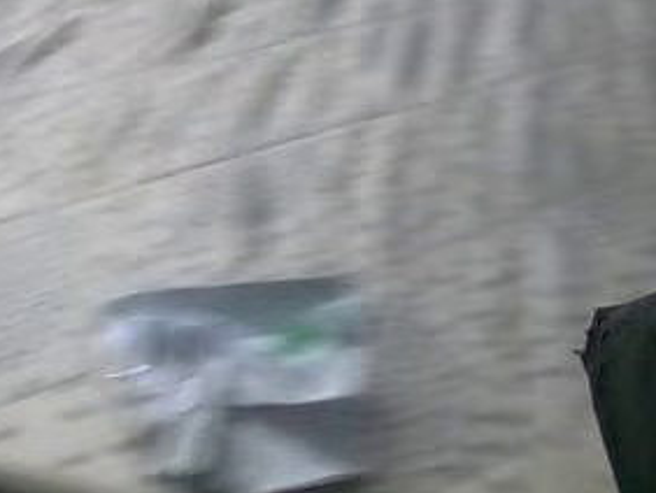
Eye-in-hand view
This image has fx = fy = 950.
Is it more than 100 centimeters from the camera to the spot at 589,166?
No

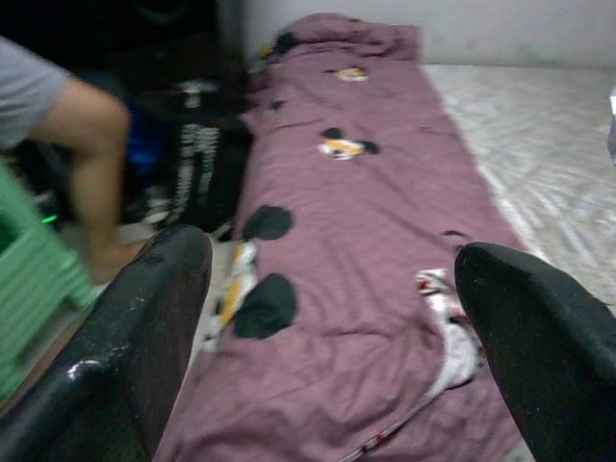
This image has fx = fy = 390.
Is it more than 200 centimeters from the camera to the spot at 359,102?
No

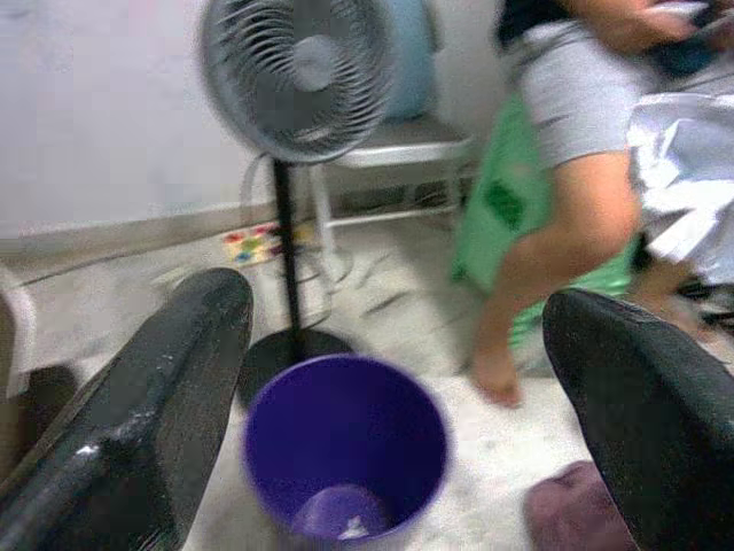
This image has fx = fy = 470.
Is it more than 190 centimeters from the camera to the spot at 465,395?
No

